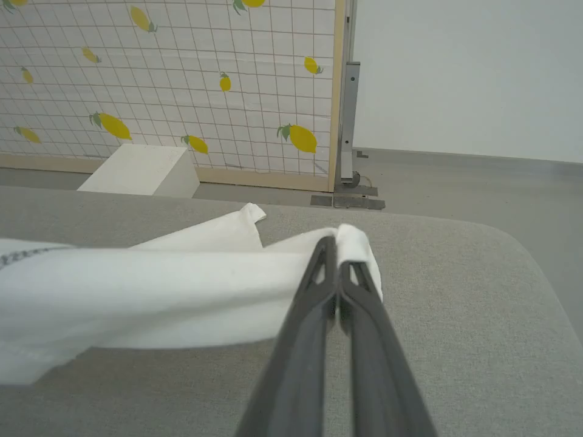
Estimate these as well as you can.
Input: How far is pixel (70, 30) located from pixel (453, 241)? Give it in inches. Format: JSON
Output: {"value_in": 40.4}
Input: What's the straight distance from pixel (107, 85) over to pixel (230, 121)? Give it in inches. Format: JSON
Output: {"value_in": 14.0}
Input: Tell me the distance from the viewpoint to pixel (72, 369). Give it in inches. Format: JSON
Output: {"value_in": 12.1}
Input: What depth would a depth sensor at the camera report for pixel (70, 30)? Give it in inches. Format: JSON
Output: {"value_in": 31.5}
Input: Please tell me the depth of pixel (453, 241) as seen from the camera. Give it in inches. Format: JSON
Output: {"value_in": 16.0}
